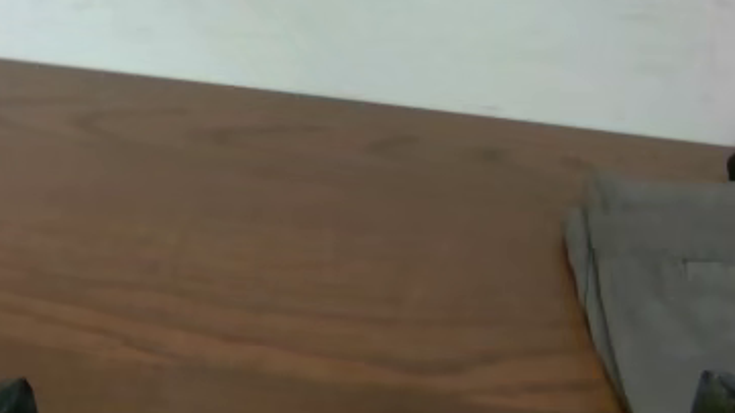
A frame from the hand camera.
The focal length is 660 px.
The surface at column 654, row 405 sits 32 cm from the camera.
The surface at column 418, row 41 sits 57 cm from the camera.
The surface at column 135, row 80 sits 59 cm from the camera.
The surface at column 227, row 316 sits 35 cm from the camera.
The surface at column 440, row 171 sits 51 cm from the camera.
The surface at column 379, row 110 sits 59 cm from the camera.
